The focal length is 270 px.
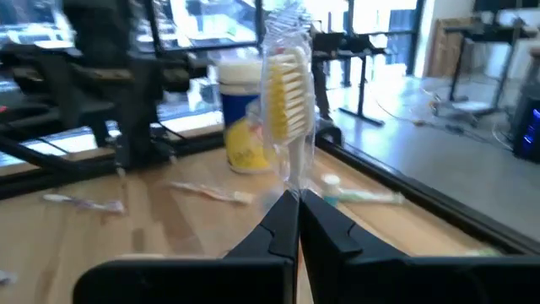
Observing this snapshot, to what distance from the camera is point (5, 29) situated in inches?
103.45

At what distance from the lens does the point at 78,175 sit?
0.55 m

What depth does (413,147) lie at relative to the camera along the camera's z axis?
259.6cm

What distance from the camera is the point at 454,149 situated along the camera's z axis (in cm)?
252.6

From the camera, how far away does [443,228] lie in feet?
1.25

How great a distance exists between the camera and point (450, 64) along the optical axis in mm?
4726

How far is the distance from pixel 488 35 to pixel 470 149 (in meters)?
1.30

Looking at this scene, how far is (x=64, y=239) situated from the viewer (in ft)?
1.30

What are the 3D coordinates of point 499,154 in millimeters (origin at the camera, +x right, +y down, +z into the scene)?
(1998, 22, 2410)

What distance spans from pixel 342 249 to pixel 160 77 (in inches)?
12.28

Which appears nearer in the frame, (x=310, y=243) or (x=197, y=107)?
(x=310, y=243)

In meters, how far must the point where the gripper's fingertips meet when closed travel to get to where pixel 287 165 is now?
0.01

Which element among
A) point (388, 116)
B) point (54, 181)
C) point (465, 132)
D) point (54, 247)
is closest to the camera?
point (54, 247)

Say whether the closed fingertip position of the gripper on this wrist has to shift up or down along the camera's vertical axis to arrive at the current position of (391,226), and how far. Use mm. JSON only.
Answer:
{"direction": "down", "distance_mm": 89}

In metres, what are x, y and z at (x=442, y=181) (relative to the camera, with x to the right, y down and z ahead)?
(1.271, 0.224, 2.067)

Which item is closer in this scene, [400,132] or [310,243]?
[310,243]

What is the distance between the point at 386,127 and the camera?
3.08m

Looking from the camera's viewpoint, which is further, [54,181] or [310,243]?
[54,181]

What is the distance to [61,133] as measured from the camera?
2.622 ft

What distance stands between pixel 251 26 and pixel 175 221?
354.4 cm

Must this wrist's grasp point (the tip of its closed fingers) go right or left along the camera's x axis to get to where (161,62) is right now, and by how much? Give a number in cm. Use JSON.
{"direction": "left", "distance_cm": 14.0}

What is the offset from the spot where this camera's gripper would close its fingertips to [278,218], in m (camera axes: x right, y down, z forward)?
(-0.010, 0.000, -0.031)

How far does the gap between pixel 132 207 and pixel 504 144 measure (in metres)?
3.21

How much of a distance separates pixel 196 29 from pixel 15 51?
340.9 cm

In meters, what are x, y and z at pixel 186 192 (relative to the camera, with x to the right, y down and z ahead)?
(-0.163, 0.074, 0.500)

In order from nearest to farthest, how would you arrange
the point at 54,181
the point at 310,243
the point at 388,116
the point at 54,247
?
the point at 310,243
the point at 54,247
the point at 54,181
the point at 388,116

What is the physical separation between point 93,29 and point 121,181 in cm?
34.0
